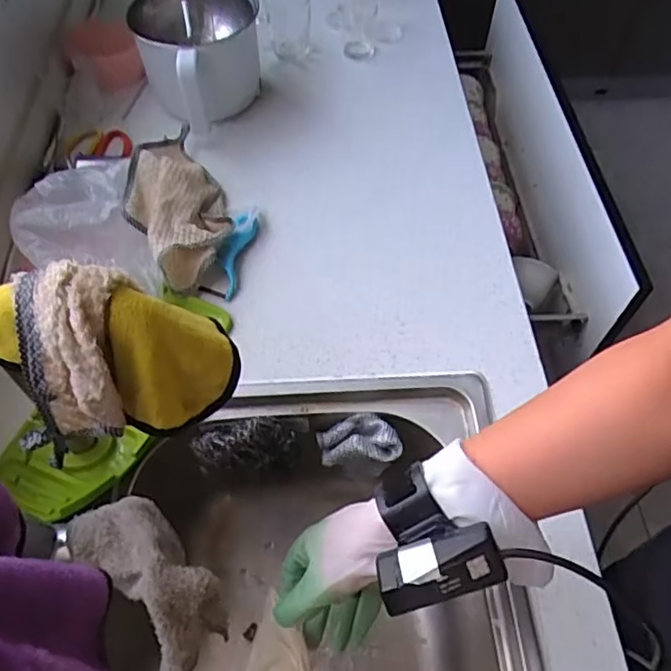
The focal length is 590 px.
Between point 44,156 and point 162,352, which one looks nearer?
point 162,352

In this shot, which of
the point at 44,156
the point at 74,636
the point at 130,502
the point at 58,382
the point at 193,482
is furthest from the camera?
the point at 44,156

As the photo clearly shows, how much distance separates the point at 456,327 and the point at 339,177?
0.28m

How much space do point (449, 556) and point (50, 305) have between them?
0.26 metres

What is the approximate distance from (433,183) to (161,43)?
374 millimetres

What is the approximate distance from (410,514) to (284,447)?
9.19 inches

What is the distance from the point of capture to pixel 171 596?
385 millimetres

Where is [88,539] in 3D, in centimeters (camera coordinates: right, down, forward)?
(-18.5, 15.3, 43.2)

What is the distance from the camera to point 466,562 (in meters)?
0.32

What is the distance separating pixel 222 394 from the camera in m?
0.39

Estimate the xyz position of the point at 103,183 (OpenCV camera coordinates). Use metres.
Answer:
(-0.254, -0.167, 0.640)

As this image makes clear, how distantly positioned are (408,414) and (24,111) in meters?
0.58

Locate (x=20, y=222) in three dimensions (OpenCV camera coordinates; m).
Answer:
(-0.315, -0.113, 0.583)

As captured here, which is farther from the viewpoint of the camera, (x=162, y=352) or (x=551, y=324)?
(x=551, y=324)

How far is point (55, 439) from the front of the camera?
0.40 m

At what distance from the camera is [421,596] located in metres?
0.32

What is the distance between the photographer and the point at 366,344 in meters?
0.61

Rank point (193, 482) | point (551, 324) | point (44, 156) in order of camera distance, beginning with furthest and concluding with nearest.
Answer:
1. point (551, 324)
2. point (44, 156)
3. point (193, 482)

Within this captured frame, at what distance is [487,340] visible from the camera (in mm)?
619

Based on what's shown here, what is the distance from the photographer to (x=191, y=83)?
69.9 centimetres

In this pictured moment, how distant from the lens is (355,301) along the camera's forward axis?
2.113ft

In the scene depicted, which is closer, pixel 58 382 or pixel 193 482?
pixel 58 382

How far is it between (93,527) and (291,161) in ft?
1.72
